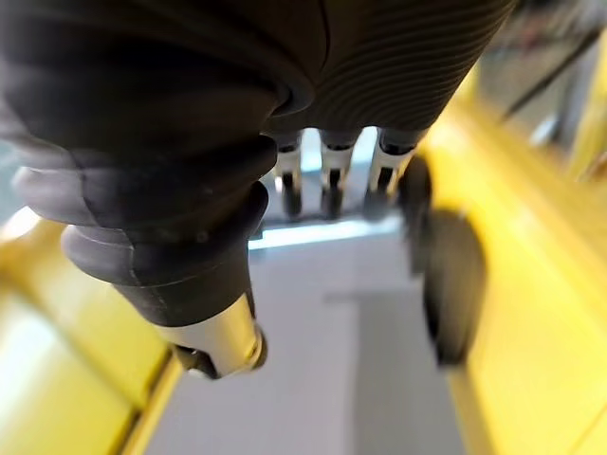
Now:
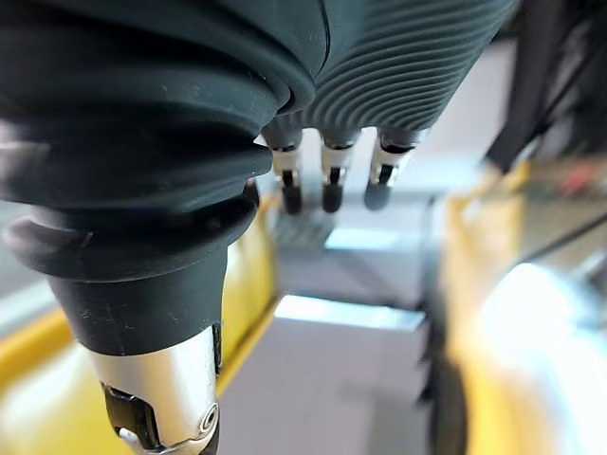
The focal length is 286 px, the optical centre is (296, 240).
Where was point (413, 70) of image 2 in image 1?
on the gripper
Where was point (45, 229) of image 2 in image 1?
on the gripper
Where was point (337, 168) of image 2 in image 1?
on the gripper
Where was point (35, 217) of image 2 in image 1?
on the gripper
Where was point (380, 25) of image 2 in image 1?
on the gripper
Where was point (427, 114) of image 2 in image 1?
on the gripper
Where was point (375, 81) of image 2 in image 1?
on the gripper
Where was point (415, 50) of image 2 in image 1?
on the gripper
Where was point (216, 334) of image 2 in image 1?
on the gripper
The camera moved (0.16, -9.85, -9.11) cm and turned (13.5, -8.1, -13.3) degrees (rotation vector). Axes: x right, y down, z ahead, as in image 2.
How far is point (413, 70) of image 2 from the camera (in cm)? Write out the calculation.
In image 1: it moves with the camera, so can't triangulate
Depth ≈ 7.3 cm
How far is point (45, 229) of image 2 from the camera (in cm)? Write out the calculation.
In image 1: it moves with the camera, so can't triangulate
Depth ≈ 5.8 cm
